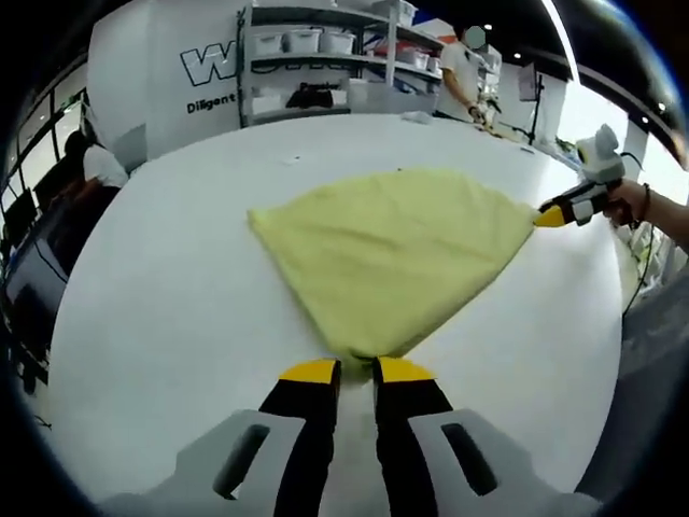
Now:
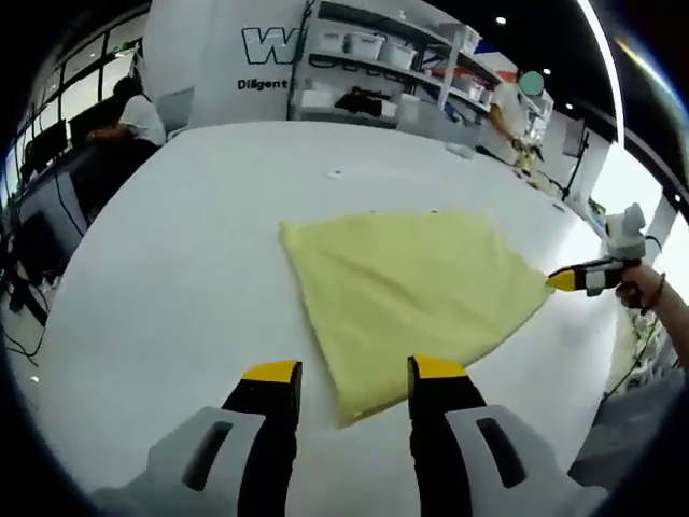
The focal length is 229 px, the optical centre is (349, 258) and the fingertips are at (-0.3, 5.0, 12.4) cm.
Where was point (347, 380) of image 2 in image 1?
[341, 334]
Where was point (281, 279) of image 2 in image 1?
[257, 260]
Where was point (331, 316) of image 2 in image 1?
[312, 278]
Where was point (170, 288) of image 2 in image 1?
[154, 301]
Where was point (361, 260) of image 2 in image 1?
[332, 223]
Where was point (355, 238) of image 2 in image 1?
[323, 206]
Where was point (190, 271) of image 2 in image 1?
[169, 280]
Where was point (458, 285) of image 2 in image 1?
[440, 227]
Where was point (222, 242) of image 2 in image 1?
[195, 245]
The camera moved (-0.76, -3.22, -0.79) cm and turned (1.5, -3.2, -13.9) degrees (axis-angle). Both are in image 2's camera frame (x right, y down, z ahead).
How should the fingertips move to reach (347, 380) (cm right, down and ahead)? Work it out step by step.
Same point in image 1: (341, 334)
Lens distortion: too large to triangulate
Estimated depth ≈ 14.6 cm
Right of the camera ≈ -0.2 cm
Down from the camera ≈ 8.6 cm
From the fingertips = (right, down, depth) − fingertips = (-0.2, 8.6, 14.6) − (-0.3, 5.0, 12.4) = (0.1, 3.6, 2.2) cm
Between the fingers? no
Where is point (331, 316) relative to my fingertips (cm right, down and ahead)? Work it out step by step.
Same point in image 1: (312, 278)
Lens distortion: small
With the camera's turn undone = (312, 278) rotated by (-1.5, 3.2, 13.9) degrees = (320, 276)
Parallax in y = 276 − 316 = -40 px
Pixels from centre = 276 − 258 = 18 px
Depth = (focal length × move down − pixels from centre × move ahead) / parallax = (229 × (-3.22) − 18 × (-0.79)) / (-40) = (-737.38 − (-14.22)) / (-40) = -723.16 / (-40) = 18.1 cm
Right of the camera = (x − centre x) × depth / focal length = (331 − 349) × 18.1 / 229 = -1.4 cm
Down from the camera = (y − centre y) × depth / focal length = (316 − 258) × 18.1 / 229 = 4.6 cm
From the fingertips = (right, down, depth) − fingertips = (-1.4, 4.6, 18.1) − (-0.3, 5.0, 12.4) = (-1.1, -0.4, 5.7) cm
Between the fingers? no
